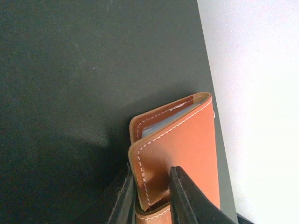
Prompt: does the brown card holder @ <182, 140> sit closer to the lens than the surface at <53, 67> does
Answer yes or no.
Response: No

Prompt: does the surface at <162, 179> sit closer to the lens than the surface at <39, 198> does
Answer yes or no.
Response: No

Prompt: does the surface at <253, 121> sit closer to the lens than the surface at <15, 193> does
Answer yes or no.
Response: No

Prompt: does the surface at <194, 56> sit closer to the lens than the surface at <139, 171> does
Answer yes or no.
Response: No

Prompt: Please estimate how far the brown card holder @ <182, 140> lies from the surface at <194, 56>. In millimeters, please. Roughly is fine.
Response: 67 mm

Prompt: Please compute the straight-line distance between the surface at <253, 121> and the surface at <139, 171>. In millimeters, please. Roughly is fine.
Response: 189 mm

